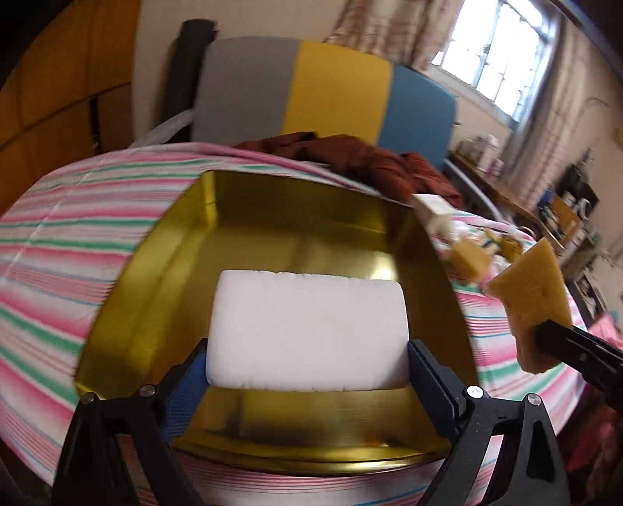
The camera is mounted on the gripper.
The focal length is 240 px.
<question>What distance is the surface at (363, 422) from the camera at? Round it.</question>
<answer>Maybe 15 centimetres.</answer>
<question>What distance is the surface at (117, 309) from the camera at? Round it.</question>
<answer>The camera is 13 centimetres from the surface at (117, 309).</answer>
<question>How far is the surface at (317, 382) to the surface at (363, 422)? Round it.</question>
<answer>Just about 9 centimetres.</answer>
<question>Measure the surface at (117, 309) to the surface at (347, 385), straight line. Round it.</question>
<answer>Around 16 centimetres, point to point.</answer>
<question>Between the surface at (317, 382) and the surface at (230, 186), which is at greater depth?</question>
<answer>The surface at (230, 186) sits farther back.</answer>
